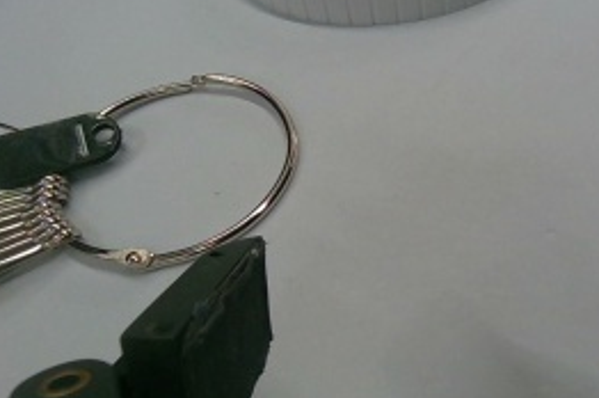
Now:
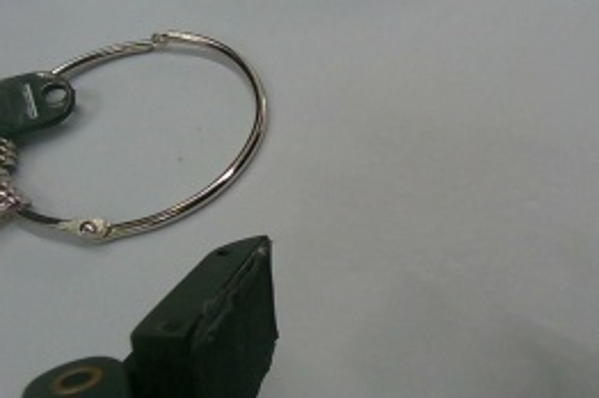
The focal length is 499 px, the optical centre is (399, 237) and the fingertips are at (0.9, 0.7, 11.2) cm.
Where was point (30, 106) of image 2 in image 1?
[82, 145]
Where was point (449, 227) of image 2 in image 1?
[468, 256]
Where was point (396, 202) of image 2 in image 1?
[419, 232]
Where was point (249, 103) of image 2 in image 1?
[280, 140]
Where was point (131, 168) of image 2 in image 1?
[172, 201]
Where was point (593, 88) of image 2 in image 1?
out of view
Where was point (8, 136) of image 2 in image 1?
[62, 172]
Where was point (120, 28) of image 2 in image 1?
[162, 70]
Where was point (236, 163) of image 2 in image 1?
[269, 197]
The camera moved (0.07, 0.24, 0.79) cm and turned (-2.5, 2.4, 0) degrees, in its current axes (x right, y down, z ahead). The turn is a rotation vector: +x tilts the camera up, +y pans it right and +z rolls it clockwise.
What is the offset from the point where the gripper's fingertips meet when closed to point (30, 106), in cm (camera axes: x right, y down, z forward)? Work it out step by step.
Same point in image 1: (82, 145)
Lens distortion: small
With the camera's turn undone = (82, 145) rotated by (2.5, -2.4, 0) degrees = (49, 119)
Disparity in x = 49 − 30 = 19 px
Pixels from centre = 49 − 399 = -350 px
Depth = (focal length × move right − pixels from centre × move ahead) / disparity = (499 × 0.07 − (-350) × 0.79) / 19 = (34.93 − (-276.5)) / 19 = 311.43 / 19 = 16.4 cm
Right of the camera ≈ -12.3 cm
Down from the camera ≈ -4.4 cm
Offset = (right, down, depth) − fingertips = (-12.3, -4.4, 16.4) − (0.9, 0.7, 11.2) = (-13.2, -5.1, 5.2) cm
Between the fingers? no
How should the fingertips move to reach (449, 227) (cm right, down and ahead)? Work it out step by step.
Same point in image 1: (468, 256)
Lens distortion: small
With the camera's turn undone = (468, 256) rotated by (2.5, -2.4, 0) degrees = (447, 234)
Disparity in y = 234 − 227 = 7 px, too small to triangulate
Estimated depth ≈ 14.2 cm
Right of the camera = (x − centre x) × depth / focal length = (449 − 399) × 14.2 / 499 = 1.4 cm
Down from the camera = (y − centre y) × depth / focal length = (227 − 237) × 14.2 / 499 = -0.3 cm
Offset = (right, down, depth) − fingertips = (1.4, -0.3, 14.2) − (0.9, 0.7, 11.2) = (0.5, -1.0, 3.0) cm
Between the fingers? no
